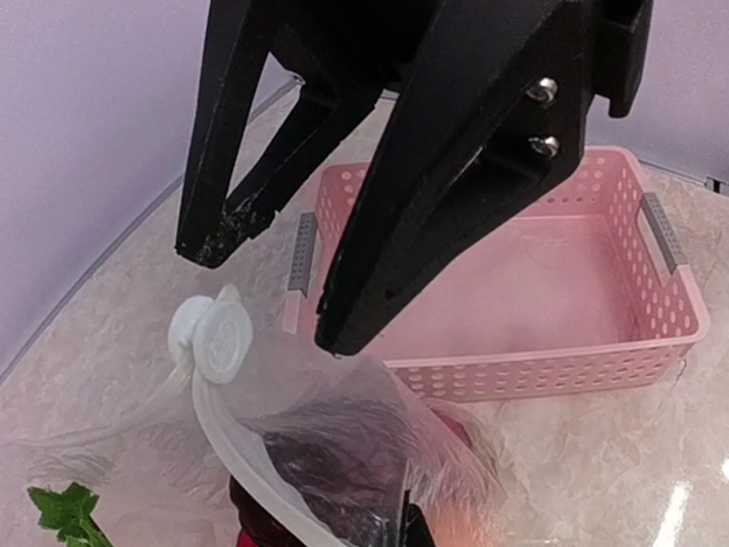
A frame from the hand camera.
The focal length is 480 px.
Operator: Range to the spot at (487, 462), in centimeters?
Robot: It's 32.1 cm away.
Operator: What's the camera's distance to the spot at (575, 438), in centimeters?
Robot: Roughly 32.1 cm from the viewpoint.
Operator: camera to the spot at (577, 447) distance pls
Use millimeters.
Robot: It's 315 mm away.
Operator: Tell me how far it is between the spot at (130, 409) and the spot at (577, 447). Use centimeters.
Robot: Roughly 38.3 cm.
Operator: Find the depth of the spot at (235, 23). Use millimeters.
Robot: 89 mm.
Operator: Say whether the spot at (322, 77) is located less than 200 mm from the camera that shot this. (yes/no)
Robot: yes
